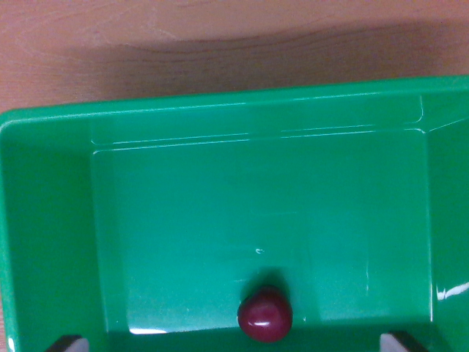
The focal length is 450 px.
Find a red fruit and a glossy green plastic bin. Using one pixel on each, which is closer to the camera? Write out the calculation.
Red fruit: pixel (264, 314), depth: about 42.2 cm
Glossy green plastic bin: pixel (149, 210), depth: about 46.9 cm
Comparison: 42.2 < 46.9
Closer to the camera: red fruit
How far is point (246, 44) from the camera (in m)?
0.448
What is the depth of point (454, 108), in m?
0.349
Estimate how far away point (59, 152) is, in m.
0.411
